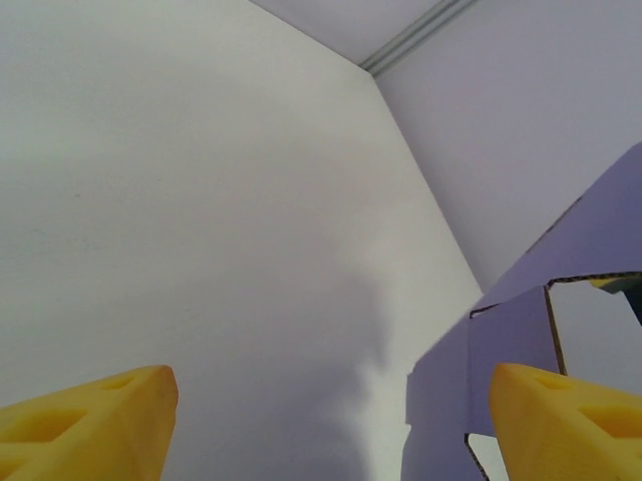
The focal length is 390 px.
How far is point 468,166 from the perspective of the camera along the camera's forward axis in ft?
2.510

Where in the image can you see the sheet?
[522,331]

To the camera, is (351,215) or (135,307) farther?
(351,215)

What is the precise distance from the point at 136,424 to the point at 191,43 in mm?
350

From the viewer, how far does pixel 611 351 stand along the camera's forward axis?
0.683 m

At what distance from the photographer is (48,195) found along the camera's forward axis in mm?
192

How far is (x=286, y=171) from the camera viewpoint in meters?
0.382

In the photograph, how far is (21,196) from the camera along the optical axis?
182mm

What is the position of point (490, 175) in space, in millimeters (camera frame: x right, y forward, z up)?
(328, 748, 123)

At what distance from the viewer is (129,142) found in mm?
247

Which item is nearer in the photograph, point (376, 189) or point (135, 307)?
point (135, 307)

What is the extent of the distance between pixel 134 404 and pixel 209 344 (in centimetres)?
15.6

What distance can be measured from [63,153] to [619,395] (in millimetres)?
246

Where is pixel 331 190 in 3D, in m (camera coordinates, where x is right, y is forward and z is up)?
(0.015, 0.439, 0.055)

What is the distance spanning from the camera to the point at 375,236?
478mm

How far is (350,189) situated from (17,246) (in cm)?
35.8

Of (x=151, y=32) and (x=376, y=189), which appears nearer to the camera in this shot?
(x=151, y=32)

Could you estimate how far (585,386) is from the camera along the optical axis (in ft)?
0.247
